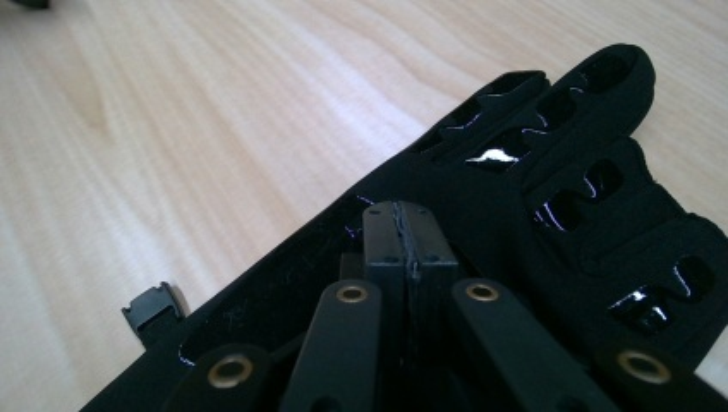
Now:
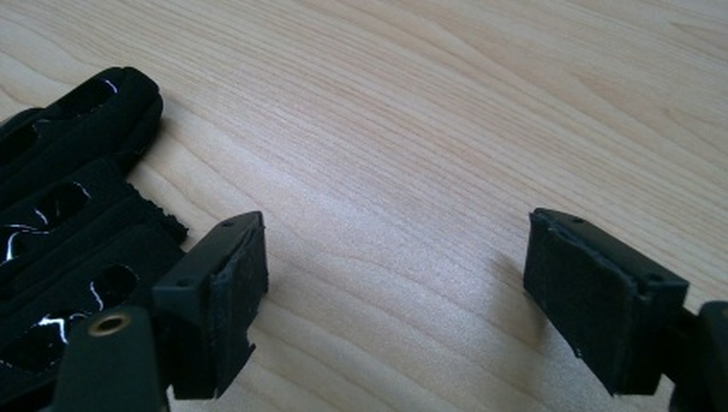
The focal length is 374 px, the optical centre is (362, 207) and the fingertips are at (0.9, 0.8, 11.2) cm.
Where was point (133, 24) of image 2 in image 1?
[515, 16]
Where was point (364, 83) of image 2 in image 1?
out of view
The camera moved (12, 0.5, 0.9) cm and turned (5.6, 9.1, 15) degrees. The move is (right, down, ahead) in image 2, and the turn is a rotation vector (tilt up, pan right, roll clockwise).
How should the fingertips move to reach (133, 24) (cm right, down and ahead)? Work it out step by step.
Same point in image 1: (515, 16)
Lens distortion: small
Without the rotation = (515, 16) rotated by (-5.6, -9.1, -15) degrees = (400, 44)
Disparity in x = 400 − 133 = 267 px
Pixels from centre = 400 − 362 = 38 px
Depth = (focal length × move right − pixels from centre × move ahead) / disparity = (374 × 12 − 38 × 0.9) / 267 = (4488 − 34.2) / 267 = 4453.8 / 267 = 16.7 cm
Right of the camera ≈ -10.4 cm
Down from the camera ≈ -8.2 cm
From the fingertips = (right, down, depth) − fingertips = (-10.4, -8.2, 16.7) − (0.9, 0.8, 11.2) = (-11.3, -9.0, 5.5) cm
Would closing now pinch that exact spot? no
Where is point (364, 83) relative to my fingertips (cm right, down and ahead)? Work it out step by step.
Same point in image 1: out of view, so can't triangulate
Estimated depth ≈ 14.7 cm
Right of the camera = (x − centre x) × depth / focal length = (364 − 362) × 14.7 / 374 = 0.1 cm
Down from the camera = (y − centre y) × depth / focal length = (83 − 207) × 14.7 / 374 = -4.9 cm
From the fingertips = (right, down, depth) − fingertips = (0.1, -4.9, 14.7) − (0.9, 0.8, 11.2) = (-0.8, -5.7, 3.5) cm
Would closing now pinch that exact spot? no
